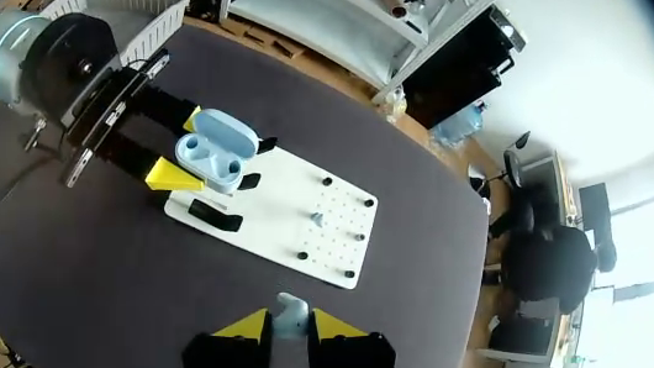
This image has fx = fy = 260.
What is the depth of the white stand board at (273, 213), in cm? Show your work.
Real size ≈ 15.7 cm
Endpoints: (256, 255), (296, 157)
Apparent size = √((296 - 256)² + (255 - 157)²) = 106 px
Depth = focal length · real size / apparent size = 260 · 15.7 / 106 = 38.5 cm
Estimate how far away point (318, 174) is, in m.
0.399
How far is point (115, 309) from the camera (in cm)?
26.7
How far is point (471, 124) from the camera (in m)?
1.387
